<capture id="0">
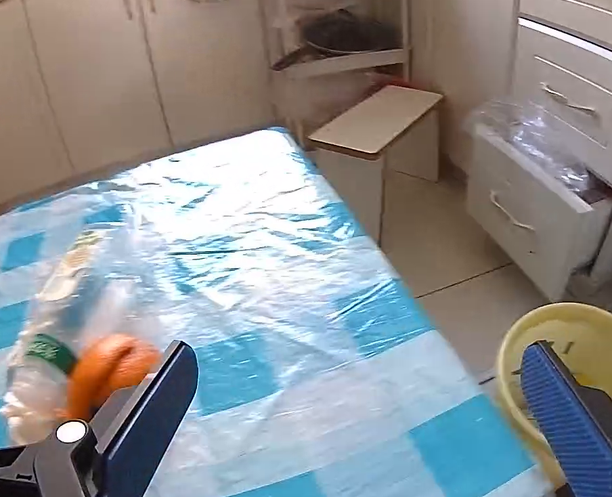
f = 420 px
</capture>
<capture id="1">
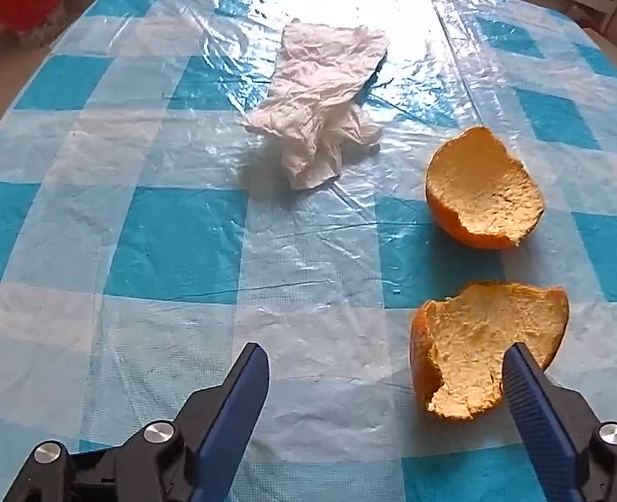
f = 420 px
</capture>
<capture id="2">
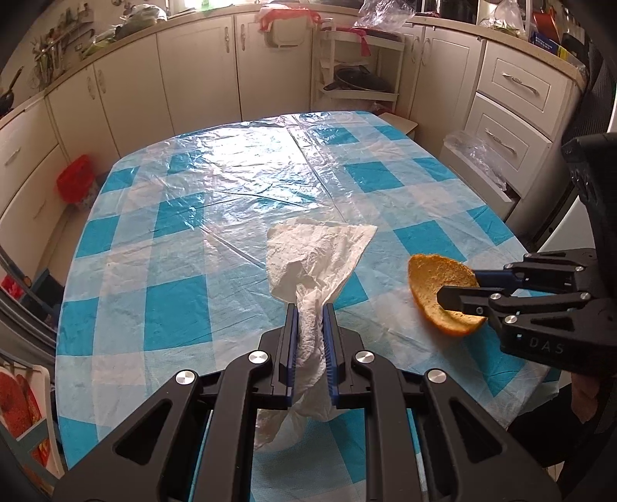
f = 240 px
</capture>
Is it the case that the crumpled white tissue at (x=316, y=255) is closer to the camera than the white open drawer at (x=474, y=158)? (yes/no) Yes.
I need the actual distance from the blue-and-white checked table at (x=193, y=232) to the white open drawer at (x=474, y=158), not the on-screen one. 79 cm.
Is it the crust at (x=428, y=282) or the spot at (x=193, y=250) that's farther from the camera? The spot at (x=193, y=250).
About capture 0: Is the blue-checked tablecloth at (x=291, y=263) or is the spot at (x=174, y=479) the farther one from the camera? The blue-checked tablecloth at (x=291, y=263).
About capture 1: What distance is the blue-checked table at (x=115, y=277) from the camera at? 16 cm.
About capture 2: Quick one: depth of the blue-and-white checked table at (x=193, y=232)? 20 cm.
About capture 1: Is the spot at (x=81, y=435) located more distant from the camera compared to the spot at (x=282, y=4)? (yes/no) No.
